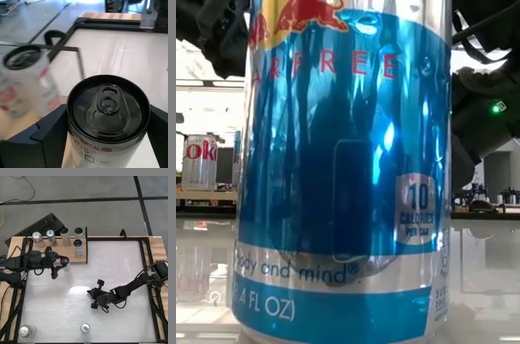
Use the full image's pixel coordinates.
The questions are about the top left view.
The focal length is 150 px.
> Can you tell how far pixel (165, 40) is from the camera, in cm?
56.2 cm from the camera.
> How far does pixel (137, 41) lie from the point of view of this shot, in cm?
58.6 cm or so.
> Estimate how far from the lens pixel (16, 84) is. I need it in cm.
21.7 cm, roughly.
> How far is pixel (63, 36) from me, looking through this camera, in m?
Estimated at 0.630 m.
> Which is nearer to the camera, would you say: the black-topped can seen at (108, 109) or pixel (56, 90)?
The black-topped can seen at (108, 109), it seems.
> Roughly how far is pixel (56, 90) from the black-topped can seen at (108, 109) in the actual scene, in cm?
That's roughly 18.0 cm.
